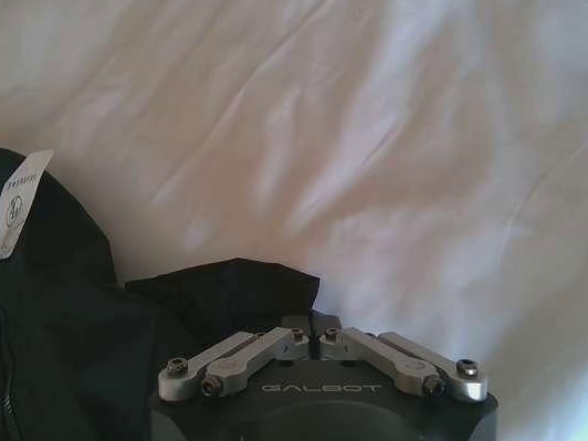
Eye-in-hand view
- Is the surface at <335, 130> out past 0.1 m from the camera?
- yes
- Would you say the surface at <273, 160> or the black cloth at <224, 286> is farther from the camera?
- the surface at <273, 160>
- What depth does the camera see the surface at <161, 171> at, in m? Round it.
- 0.33 m
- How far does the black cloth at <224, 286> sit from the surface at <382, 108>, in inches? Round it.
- 6 in
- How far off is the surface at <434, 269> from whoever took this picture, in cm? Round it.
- 22 cm
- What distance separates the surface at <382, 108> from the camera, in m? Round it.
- 0.27 m
